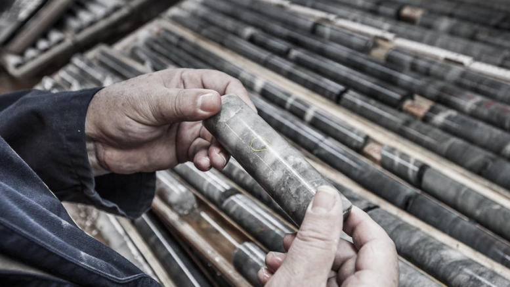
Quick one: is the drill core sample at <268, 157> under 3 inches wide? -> yes
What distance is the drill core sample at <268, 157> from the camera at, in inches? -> 17.6 inches
